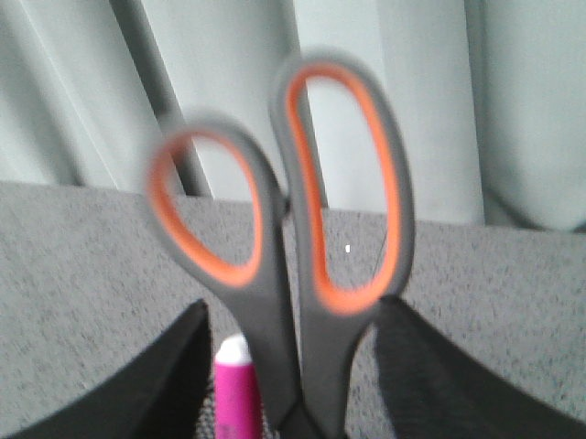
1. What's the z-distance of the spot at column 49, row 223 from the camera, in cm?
44.7 cm.
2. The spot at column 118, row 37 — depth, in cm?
36.6 cm.
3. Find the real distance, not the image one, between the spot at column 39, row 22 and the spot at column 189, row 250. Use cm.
31.4 cm.
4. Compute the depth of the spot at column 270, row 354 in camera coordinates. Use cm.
11.4 cm.
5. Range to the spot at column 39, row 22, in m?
0.345 m.
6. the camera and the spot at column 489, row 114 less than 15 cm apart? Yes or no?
No.
